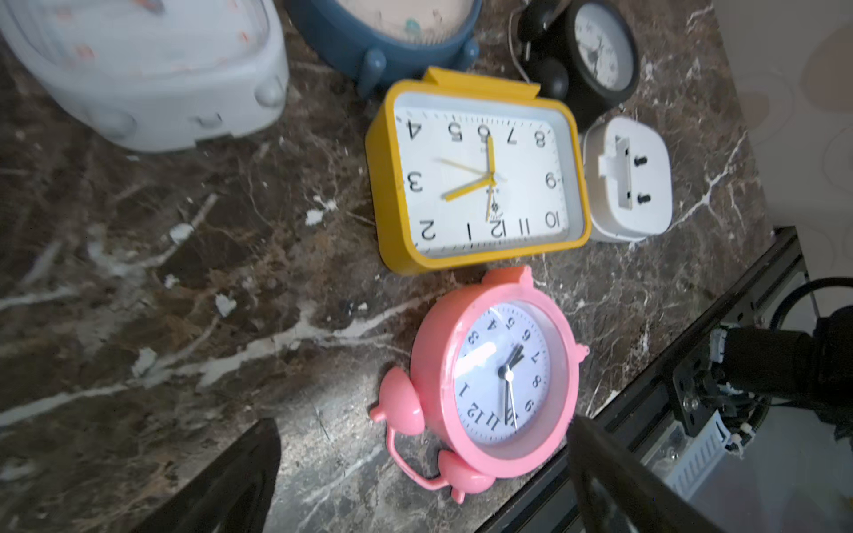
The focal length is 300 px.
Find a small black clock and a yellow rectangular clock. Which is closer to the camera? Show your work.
Small black clock: pixel (582, 60), depth ≈ 21.3 cm
Yellow rectangular clock: pixel (478, 184), depth ≈ 18.4 cm
Depths: 18.4 < 21.3
Answer: yellow rectangular clock
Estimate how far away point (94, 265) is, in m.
0.134
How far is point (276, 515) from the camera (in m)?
0.155
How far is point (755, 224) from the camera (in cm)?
40.9
